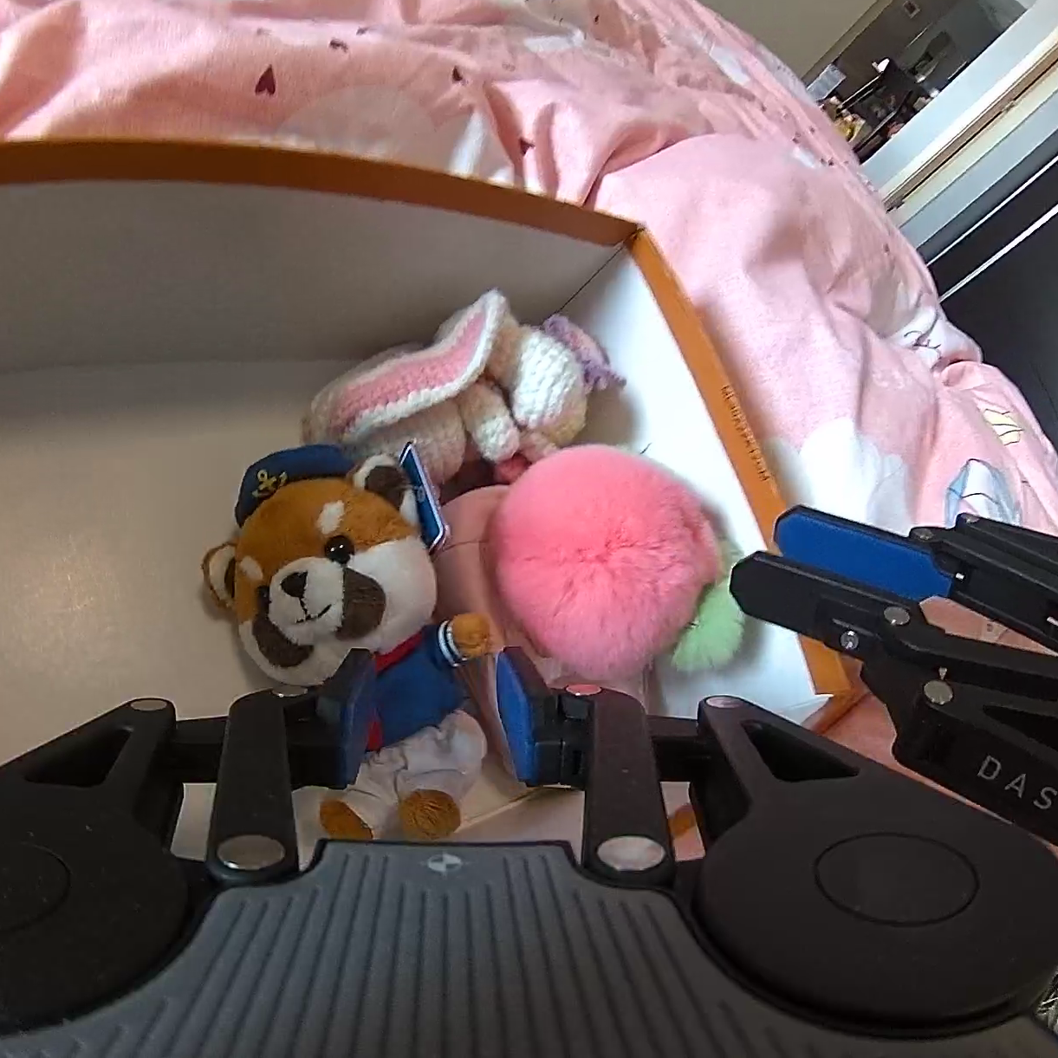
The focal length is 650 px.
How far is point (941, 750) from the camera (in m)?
0.09
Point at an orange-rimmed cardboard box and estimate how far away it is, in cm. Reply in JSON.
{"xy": [267, 166], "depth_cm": 17.0}
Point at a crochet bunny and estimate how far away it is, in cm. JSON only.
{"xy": [440, 383], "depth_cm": 22.1}
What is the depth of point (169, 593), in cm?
21.4
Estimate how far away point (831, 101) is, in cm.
286.5
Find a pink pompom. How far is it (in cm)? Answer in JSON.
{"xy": [605, 565], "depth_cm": 20.2}
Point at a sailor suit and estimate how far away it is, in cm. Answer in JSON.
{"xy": [419, 693], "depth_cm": 19.5}
